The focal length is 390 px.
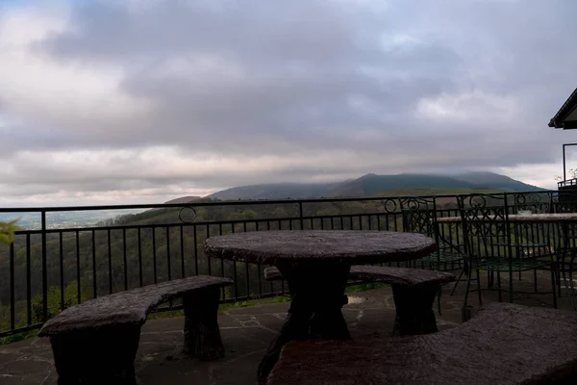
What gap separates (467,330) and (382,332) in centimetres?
184

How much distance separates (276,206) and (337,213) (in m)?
0.88

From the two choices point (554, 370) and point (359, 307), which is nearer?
point (554, 370)

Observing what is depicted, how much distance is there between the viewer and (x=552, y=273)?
3709 millimetres

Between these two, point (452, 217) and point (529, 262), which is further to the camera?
point (452, 217)

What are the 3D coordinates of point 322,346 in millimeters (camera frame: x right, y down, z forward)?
(127, 575, 1469)

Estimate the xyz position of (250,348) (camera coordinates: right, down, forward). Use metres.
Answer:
(-0.29, 1.21, 3.06)

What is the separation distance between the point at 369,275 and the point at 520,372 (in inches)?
75.3

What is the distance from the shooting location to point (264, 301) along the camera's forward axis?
4938mm

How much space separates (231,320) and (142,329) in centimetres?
82

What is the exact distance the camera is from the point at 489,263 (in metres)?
3.66

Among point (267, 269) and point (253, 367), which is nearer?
point (253, 367)

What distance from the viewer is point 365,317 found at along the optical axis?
3.85 metres

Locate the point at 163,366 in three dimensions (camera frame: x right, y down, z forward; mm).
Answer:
(-874, 1209, 2744)

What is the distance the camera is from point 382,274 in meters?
3.06

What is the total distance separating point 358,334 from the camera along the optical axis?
330cm

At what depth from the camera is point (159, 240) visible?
876 cm

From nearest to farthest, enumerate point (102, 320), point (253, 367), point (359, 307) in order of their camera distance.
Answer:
point (102, 320)
point (253, 367)
point (359, 307)

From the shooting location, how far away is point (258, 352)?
2.97 m

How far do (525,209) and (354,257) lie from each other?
5.56 metres

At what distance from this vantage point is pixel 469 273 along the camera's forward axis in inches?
143

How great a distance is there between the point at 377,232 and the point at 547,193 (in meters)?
6.04

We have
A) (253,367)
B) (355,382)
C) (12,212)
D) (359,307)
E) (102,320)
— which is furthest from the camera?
(359,307)
